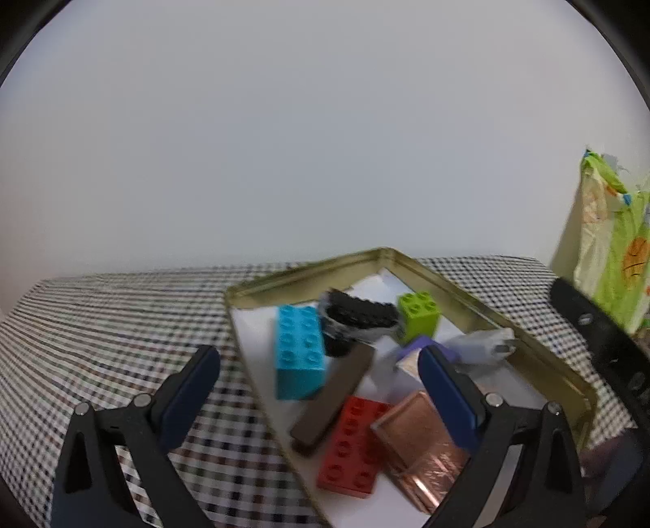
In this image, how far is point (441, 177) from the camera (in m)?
0.322

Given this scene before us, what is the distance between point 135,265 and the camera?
363 mm

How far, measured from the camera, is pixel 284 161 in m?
0.308

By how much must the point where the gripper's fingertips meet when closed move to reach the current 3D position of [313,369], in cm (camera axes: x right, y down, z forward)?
(-0.2, 2.1, 1.3)

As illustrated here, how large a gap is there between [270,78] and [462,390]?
1.189ft

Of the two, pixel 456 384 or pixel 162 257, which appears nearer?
pixel 456 384

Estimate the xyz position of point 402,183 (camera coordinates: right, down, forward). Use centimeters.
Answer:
(12.3, -13.4, 32.7)

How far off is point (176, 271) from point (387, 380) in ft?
1.118

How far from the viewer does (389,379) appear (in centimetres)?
17.9

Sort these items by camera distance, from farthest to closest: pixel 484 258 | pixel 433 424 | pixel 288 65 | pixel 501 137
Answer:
pixel 484 258
pixel 501 137
pixel 288 65
pixel 433 424

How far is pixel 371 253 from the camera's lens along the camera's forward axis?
284mm

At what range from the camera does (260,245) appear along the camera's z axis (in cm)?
36.4

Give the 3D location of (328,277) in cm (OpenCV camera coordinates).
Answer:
(1.2, 0.1, 27.0)

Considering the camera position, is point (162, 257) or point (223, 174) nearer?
point (223, 174)

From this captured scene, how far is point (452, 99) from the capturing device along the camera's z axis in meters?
0.255

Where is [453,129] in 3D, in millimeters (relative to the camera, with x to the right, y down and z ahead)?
(201, -218, 281)

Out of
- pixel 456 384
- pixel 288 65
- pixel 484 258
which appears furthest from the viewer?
pixel 484 258

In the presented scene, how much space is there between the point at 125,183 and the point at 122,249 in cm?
12.1

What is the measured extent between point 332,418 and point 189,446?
0.106 m

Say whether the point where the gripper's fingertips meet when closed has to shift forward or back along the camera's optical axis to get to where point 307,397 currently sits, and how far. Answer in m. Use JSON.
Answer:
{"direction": "forward", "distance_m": 0.027}

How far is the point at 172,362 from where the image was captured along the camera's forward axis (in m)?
0.198

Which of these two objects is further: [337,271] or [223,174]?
[223,174]

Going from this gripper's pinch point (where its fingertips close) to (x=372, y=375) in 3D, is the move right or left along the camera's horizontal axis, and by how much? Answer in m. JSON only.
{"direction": "right", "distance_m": 0.043}

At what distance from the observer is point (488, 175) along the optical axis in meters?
0.317

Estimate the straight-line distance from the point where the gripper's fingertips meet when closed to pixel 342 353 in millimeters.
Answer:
75

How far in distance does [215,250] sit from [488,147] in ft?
1.544

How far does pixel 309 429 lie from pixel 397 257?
0.734ft
